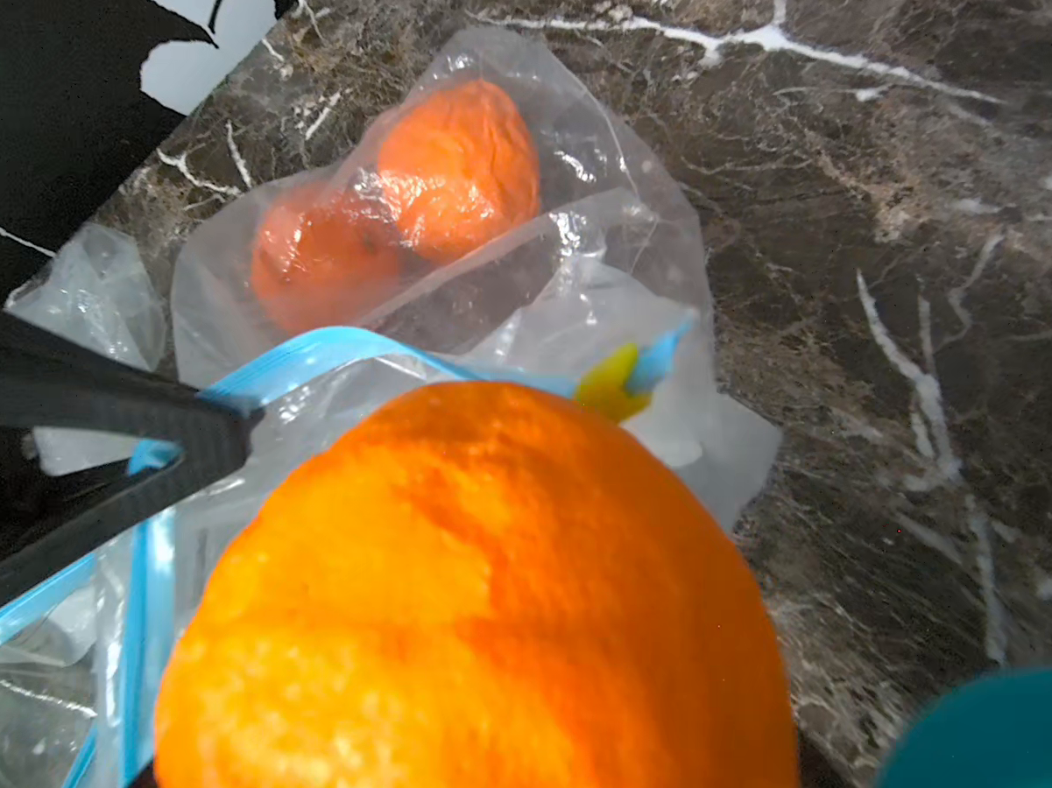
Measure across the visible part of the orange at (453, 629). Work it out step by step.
True size: about 6.4 cm
Edges: (187, 629), (772, 629)
Size in the image = 772 - 187 = 585 px
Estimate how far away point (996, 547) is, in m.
0.184
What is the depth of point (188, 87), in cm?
51.8
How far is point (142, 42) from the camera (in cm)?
48.1
